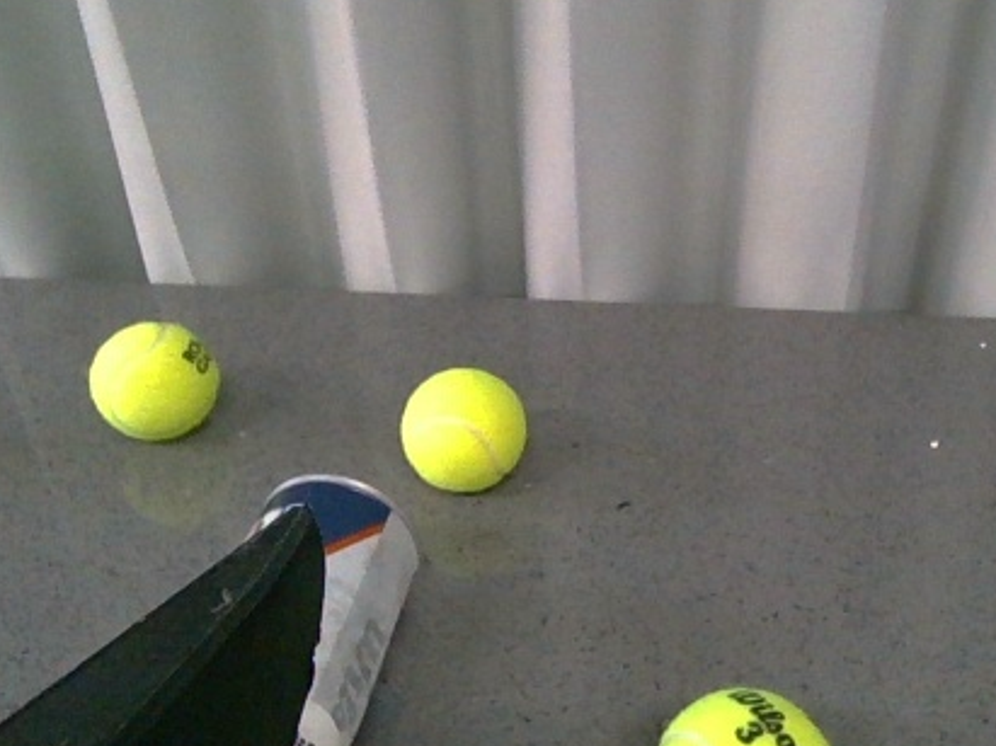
What's the remaining forward stroke to the can at pixel [342, 640]? Tell me briefly. Approx. 19.0 centimetres.
What two moves in the plane perpendicular to the gripper's axis would put the TCP in line with the can at pixel [342, 640]? Reply in plain English. 12.2 centimetres to the left and 22.9 centimetres down to line up with the can at pixel [342, 640].
